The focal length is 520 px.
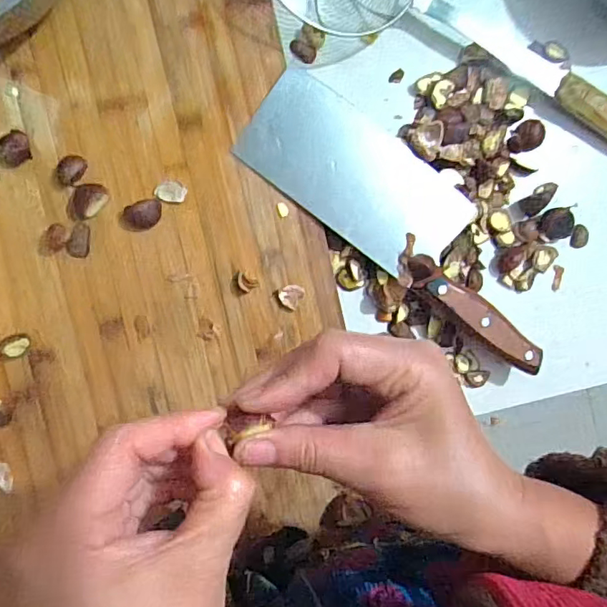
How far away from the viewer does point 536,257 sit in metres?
0.45

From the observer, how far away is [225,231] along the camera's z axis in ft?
1.34

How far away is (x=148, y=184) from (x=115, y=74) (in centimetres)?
8.8

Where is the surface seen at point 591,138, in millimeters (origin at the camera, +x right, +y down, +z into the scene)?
(261, -149, 469)

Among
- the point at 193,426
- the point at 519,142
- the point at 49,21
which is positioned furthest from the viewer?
the point at 519,142

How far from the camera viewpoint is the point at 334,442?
0.22 m

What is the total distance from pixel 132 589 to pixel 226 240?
274 millimetres

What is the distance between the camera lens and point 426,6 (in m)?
0.42

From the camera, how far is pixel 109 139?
40.1 centimetres

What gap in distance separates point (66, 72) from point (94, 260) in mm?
144

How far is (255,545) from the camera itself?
16.25 inches

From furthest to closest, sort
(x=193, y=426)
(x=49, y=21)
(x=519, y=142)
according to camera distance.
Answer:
(x=519, y=142) → (x=49, y=21) → (x=193, y=426)

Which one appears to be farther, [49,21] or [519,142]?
[519,142]

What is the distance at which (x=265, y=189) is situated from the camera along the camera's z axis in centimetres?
41.3

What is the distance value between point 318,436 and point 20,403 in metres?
0.29

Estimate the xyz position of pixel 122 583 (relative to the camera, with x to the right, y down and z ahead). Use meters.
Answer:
(-0.062, 0.096, 0.178)

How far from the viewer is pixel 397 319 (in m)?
0.44

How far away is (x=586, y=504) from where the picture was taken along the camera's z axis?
0.793 ft

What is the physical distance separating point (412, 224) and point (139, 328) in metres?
0.23

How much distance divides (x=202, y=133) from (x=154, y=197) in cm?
6.4

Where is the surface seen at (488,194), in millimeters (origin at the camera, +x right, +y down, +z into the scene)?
(158, -93, 443)

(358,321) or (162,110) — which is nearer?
(162,110)

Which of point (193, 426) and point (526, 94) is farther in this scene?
point (526, 94)
